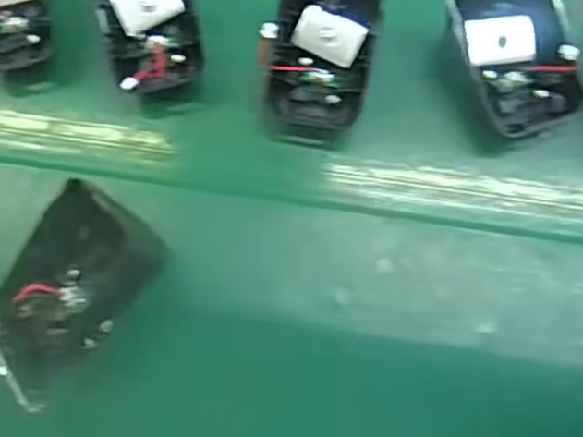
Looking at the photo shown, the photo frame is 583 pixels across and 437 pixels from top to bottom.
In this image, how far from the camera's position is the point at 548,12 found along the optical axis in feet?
0.99

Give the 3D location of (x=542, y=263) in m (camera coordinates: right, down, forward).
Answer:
(0.102, 0.017, 0.303)

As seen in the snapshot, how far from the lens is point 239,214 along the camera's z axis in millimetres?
314

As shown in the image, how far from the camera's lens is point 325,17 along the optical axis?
31.3 centimetres

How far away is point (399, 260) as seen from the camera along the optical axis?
0.30 meters

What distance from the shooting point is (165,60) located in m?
0.32

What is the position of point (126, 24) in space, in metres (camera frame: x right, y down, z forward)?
(-0.076, -0.089, 0.318)

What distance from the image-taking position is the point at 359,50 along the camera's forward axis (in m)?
0.31

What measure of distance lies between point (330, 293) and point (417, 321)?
3.6 centimetres

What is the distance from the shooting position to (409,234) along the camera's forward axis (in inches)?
12.12

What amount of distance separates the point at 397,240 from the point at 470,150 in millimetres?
63

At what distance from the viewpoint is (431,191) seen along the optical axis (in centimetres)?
32.1

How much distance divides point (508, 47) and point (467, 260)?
95mm

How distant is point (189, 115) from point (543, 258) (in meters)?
0.17

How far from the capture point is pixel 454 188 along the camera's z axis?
0.32 meters

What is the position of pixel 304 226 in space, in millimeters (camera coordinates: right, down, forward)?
(5, 3, 308)

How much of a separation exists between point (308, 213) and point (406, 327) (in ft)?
0.20

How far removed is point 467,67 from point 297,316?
0.418ft
